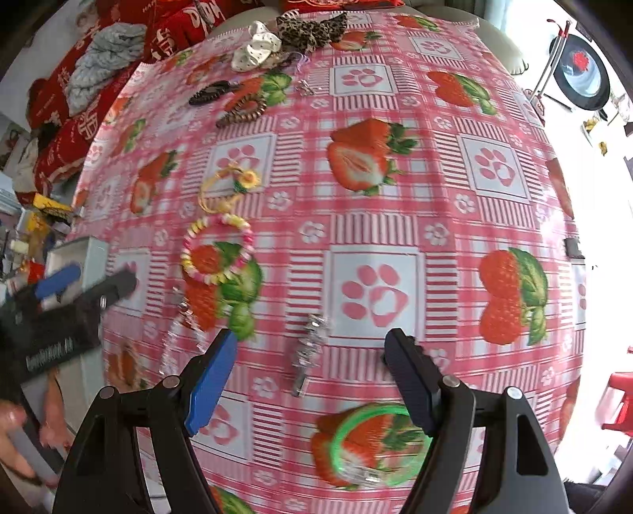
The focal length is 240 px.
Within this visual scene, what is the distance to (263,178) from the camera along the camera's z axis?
205 millimetres

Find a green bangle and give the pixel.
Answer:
(380, 447)

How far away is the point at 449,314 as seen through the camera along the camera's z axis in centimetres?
15.4

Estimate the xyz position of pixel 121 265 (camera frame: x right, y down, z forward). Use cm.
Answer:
(-22.2, -0.5, 22.4)

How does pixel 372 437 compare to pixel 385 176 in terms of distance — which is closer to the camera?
pixel 372 437

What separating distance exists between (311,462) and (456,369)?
13.4cm

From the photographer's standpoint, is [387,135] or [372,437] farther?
[387,135]

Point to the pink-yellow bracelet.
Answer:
[218,253]

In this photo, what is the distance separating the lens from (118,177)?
0.26 m

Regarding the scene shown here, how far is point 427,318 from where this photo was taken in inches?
6.19

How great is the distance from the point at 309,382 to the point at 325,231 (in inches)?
4.49

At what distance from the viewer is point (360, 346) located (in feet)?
0.53

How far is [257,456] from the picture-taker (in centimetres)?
15.9

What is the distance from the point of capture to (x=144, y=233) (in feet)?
0.73

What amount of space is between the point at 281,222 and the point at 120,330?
0.727 ft

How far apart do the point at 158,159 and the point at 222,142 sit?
0.10 meters

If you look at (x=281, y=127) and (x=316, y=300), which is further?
(x=281, y=127)

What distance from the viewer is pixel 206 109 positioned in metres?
0.25

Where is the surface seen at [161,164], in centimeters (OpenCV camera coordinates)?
(-18.6, -13.1, 24.1)
